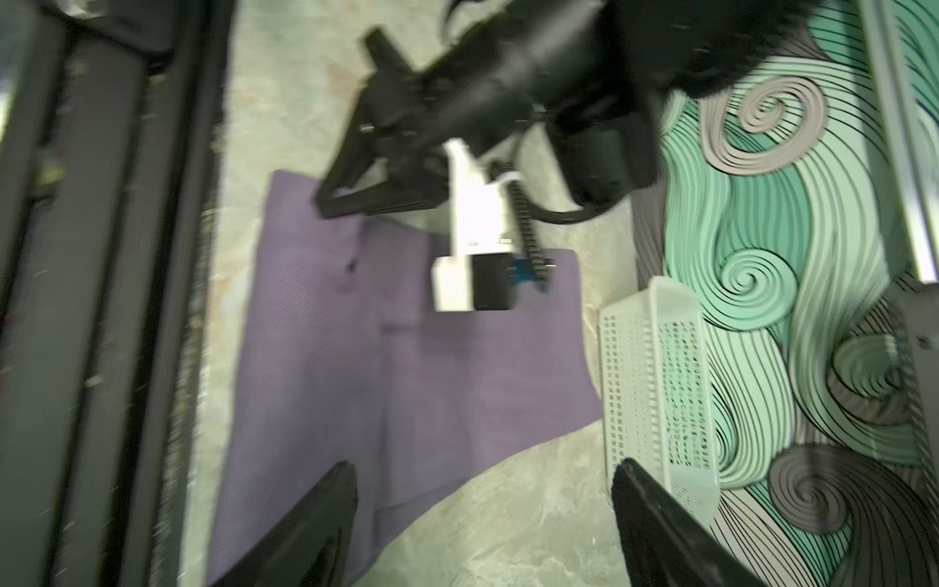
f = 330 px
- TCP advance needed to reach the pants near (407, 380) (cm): 17.1
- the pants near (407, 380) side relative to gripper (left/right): left
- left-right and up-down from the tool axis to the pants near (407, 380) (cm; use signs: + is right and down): -6.2, 11.3
